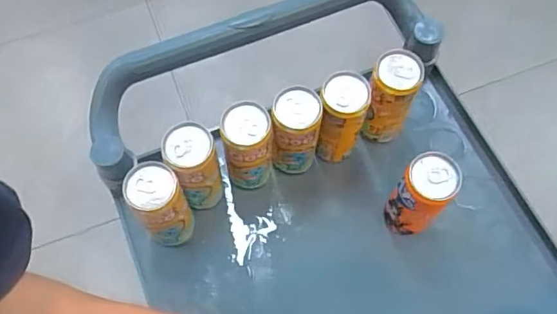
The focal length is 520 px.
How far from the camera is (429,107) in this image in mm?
747

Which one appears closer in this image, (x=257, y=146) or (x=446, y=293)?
(x=257, y=146)

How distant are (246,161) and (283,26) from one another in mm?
194

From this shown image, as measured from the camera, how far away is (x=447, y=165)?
544 millimetres

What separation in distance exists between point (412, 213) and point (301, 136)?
0.158m

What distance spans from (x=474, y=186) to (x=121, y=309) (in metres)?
0.483

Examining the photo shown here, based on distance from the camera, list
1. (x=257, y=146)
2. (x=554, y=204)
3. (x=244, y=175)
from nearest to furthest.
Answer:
(x=257, y=146) < (x=244, y=175) < (x=554, y=204)

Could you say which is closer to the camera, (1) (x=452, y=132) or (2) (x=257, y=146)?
(2) (x=257, y=146)

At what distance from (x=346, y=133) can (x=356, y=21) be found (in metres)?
0.166

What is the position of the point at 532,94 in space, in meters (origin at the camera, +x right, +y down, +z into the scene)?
(0.849, -0.210, 1.732)

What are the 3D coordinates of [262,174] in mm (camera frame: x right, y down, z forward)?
(-20, 21, 642)

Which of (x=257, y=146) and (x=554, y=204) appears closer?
(x=257, y=146)

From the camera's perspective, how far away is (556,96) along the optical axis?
1.756 m

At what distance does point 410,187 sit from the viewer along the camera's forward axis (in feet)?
1.776

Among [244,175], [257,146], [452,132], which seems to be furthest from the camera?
[452,132]

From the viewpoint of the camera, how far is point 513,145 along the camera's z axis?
69.47 inches

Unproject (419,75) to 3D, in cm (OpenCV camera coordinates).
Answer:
(15.9, -9.2, 58.5)

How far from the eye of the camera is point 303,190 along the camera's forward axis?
2.290ft

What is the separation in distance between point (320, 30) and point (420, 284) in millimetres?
357

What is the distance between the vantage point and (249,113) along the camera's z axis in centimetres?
56.3

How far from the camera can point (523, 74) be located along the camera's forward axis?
173.1 cm

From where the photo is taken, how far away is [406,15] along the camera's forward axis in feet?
2.280

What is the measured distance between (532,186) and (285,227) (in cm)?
135.4
